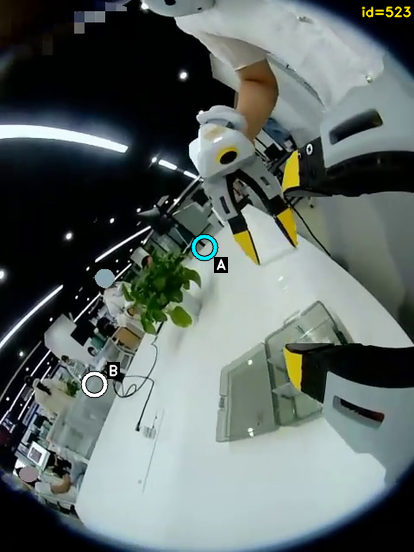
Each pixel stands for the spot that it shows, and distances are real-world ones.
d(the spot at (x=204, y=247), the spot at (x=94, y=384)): 1.59 m
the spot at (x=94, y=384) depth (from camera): 0.82 m
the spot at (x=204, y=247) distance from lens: 1.89 m
